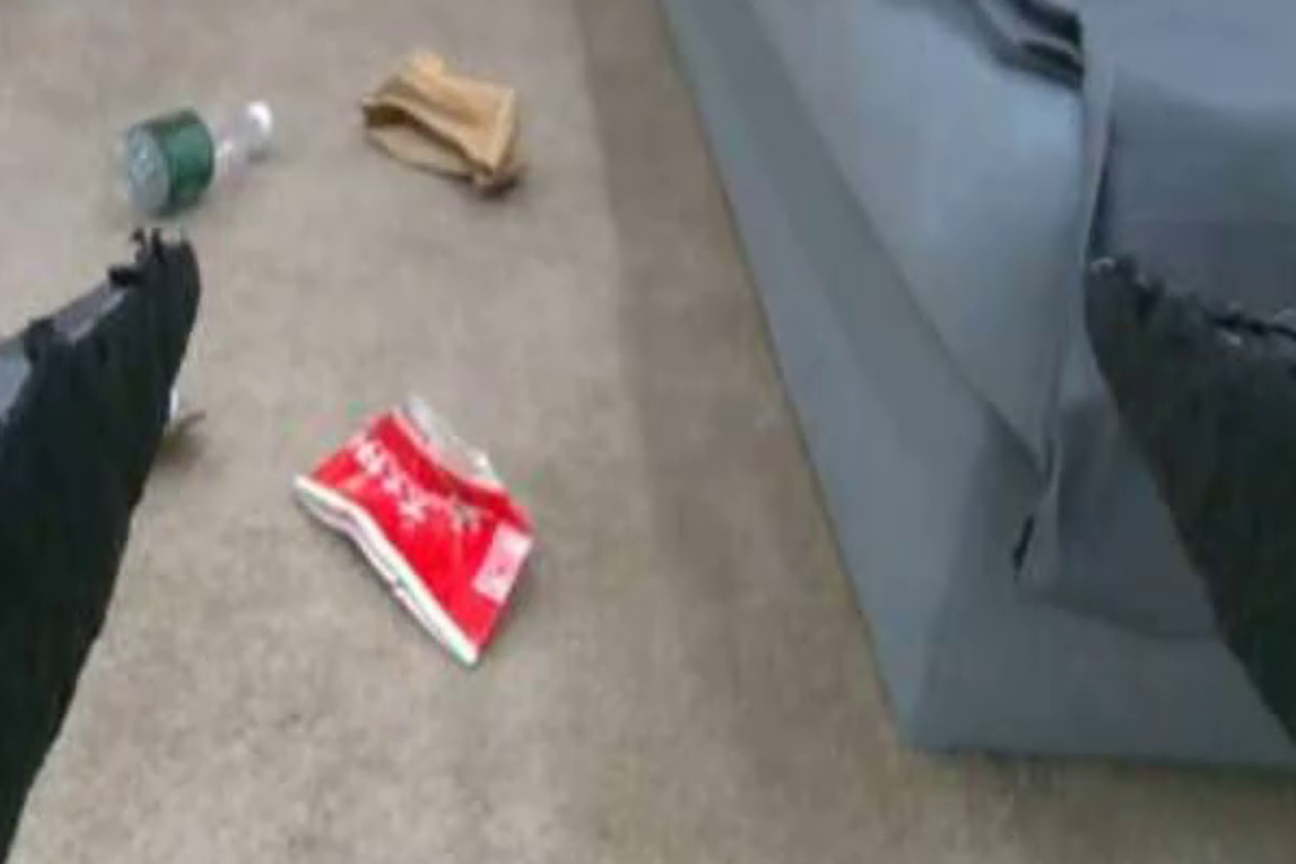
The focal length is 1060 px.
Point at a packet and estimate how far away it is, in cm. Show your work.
Position in the image: (420, 526)
Edges: (351, 437), (511, 602)
Size in the image = √((511 - 351)² + (602 - 437)²) = 230 px
Actual size ≈ 15.4 cm
Depth = focal length · actual size / size in the image = 1060 · 15.4 / 230 = 71.0 cm
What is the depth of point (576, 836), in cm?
55.2
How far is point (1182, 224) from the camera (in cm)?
42.2
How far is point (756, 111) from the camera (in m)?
0.93
